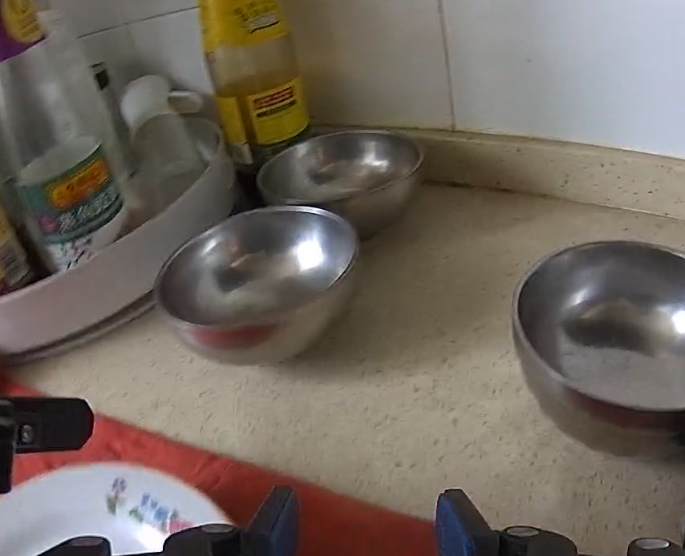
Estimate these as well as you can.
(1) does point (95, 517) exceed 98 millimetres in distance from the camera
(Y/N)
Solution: Y
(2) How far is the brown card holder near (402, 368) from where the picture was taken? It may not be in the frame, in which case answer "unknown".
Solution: unknown
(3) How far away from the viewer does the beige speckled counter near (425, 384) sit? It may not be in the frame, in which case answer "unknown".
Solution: approximately 304 millimetres
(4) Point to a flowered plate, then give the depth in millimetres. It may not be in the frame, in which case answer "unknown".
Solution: (72, 520), 231 millimetres
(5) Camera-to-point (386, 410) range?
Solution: approximately 294 millimetres
